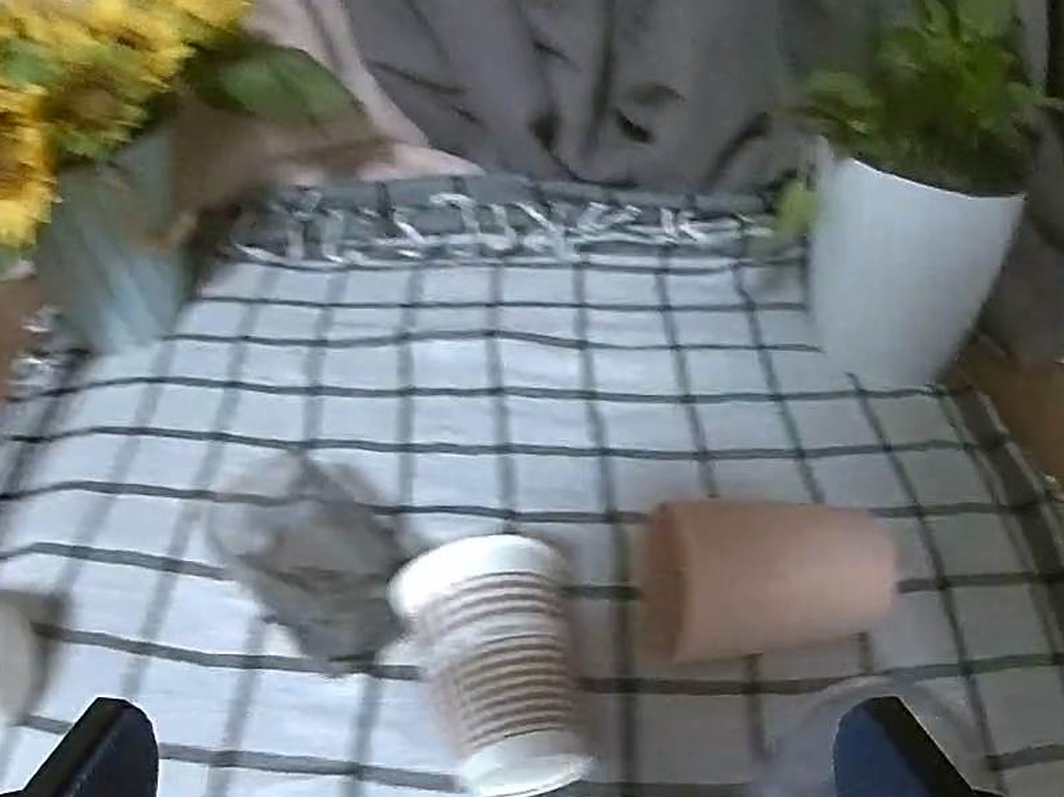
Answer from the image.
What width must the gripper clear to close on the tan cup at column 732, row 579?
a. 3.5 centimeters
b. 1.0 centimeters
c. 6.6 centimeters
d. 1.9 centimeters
c

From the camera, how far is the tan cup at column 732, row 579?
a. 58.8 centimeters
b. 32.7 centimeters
b

